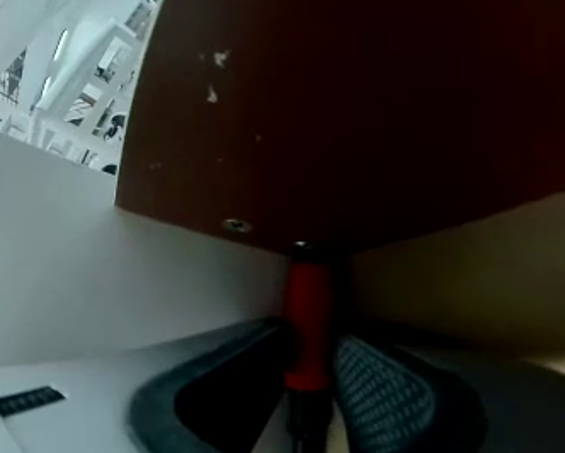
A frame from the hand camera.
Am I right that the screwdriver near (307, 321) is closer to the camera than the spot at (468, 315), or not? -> no
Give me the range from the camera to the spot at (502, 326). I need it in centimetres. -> 5.9 centimetres
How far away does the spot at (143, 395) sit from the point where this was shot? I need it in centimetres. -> 5.5 centimetres
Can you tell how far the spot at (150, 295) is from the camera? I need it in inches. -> 3.8 inches
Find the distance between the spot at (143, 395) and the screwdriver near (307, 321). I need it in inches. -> 3.1 inches
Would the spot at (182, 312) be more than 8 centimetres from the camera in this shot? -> yes
